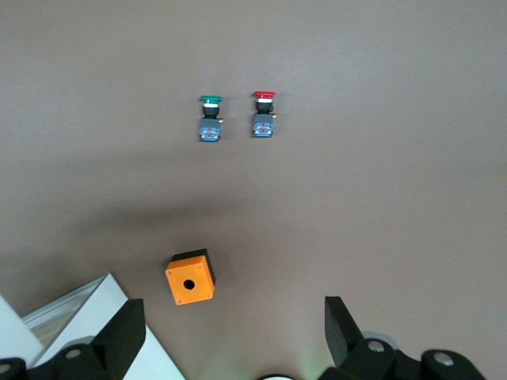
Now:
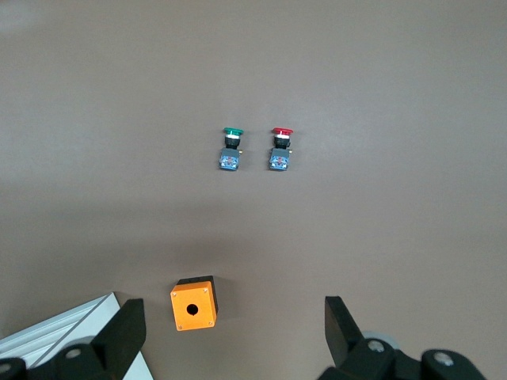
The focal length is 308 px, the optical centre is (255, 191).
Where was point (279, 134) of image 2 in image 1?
[260, 99]
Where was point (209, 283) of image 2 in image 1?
[203, 257]
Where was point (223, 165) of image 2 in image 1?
[203, 137]
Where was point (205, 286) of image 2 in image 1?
[199, 262]
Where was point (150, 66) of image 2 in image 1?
[109, 31]
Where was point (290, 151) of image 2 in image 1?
[274, 116]
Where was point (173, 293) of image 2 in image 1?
[168, 271]
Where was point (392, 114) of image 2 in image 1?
[383, 64]
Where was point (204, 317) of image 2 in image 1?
[202, 290]
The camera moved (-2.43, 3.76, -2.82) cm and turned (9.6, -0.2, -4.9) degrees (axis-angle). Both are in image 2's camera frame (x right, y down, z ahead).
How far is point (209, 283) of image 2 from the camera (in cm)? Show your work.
Match in image 1: (203, 257)
Lens distortion: small
Corrected for the turn = (203, 257) rotated by (-9.6, 0.2, 4.9) degrees = (193, 308)
Disparity in y = 308 - 283 = 25 px
Pixels from centre = 308 - 191 = 117 px
Depth = (focal length * move down - pixels from centre * move ahead) / disparity = (308 * 3.76 - 117 * (-2.82)) / 25 = (1158.08 - (-329.94)) / 25 = 1488.02 / 25 = 59.5 cm
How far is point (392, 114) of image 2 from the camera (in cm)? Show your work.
Match in image 1: (383, 64)
Lens distortion: small
Corrected for the turn = (383, 64) rotated by (-9.6, 0.2, 4.9) degrees = (386, 131)
Disparity in y = 131 - 114 = 17 px
Pixels from centre = 131 - 191 = -60 px
Depth = (focal length * move down - pixels from centre * move ahead) / disparity = (308 * 3.76 - (-60) * (-2.82)) / 17 = (1158.08 - 169.2) / 17 = 988.88 / 17 = 58.2 cm
